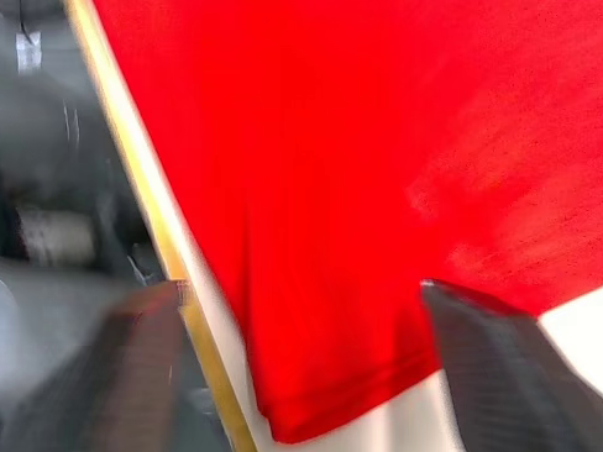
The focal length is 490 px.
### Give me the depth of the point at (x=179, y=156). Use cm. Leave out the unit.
16.6

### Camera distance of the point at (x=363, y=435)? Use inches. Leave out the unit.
4.9

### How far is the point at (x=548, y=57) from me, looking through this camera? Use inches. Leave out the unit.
5.7

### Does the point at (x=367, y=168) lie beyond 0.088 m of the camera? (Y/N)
Y

